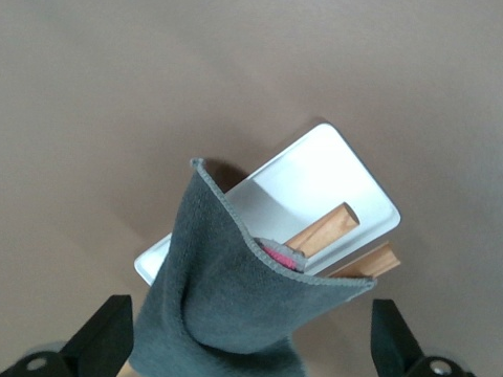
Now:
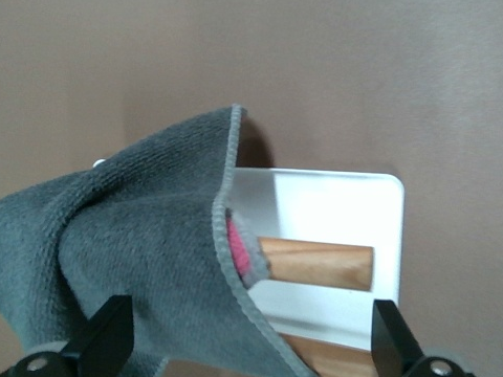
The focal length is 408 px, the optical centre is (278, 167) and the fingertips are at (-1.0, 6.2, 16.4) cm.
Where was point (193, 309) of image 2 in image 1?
[286, 303]
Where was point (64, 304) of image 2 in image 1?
[218, 356]
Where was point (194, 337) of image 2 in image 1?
[297, 314]
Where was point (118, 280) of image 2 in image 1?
[237, 322]
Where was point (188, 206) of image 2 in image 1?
[237, 258]
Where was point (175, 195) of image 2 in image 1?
[221, 256]
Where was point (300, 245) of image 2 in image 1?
[309, 231]
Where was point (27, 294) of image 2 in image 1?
[197, 369]
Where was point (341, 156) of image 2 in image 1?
[282, 135]
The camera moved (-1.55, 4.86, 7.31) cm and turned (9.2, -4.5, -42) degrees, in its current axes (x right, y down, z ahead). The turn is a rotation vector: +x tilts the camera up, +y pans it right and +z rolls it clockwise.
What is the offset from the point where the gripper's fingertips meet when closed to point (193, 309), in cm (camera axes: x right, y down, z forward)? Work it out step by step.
In image 1: (286, 303)
Lens distortion: small
With the camera's turn undone = (286, 303) rotated by (-9.2, 4.5, 42) degrees = (194, 353)
Shift in y = 353 - 309 = 44 px
Pixels from centre = 353 - 167 = 186 px
Depth = (focal length × move down - pixels from centre × move ahead) / shift = (408 × 4.86 - 186 × 7.31) / 44 = (1982.88 - 1359.66) / 44 = 623.22 / 44 = 14.2 cm
Right of the camera = (x - centre x) × depth / focal length = (193 - 278) × 14.2 / 408 = -3.0 cm
Down from the camera = (y - centre y) × depth / focal length = (309 - 167) × 14.2 / 408 = 4.9 cm
Offset = (right, down, depth) - fingertips = (-3.0, 4.9, 14.2) - (-1.0, 6.2, 16.4) = (-2.0, -1.3, -2.2) cm
Would the fingertips close on that exact spot? maybe
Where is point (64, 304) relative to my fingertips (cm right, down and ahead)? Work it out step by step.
In image 1: (218, 356)
Lens distortion: small
With the camera's turn undone = (218, 356) rotated by (-9.2, 4.5, 42) degrees = (104, 346)
Shift in y = 346 - 304 = 42 px
Pixels from centre = 346 - 167 = 179 px
Depth = (focal length × move down - pixels from centre × move ahead) / shift = (408 × 4.86 - 179 × 7.31) / 42 = (1982.88 - 1308.49) / 42 = 674.39 / 42 = 16.1 cm
Right of the camera = (x - centre x) × depth / focal length = (64 - 278) × 16.1 / 408 = -8.4 cm
Down from the camera = (y - centre y) × depth / focal length = (304 - 167) × 16.1 / 408 = 5.4 cm
Offset = (right, down, depth) - fingertips = (-8.4, 5.4, 16.1) - (-1.0, 6.2, 16.4) = (-7.4, -0.8, -0.3) cm
Would the fingertips close on that exact spot? no
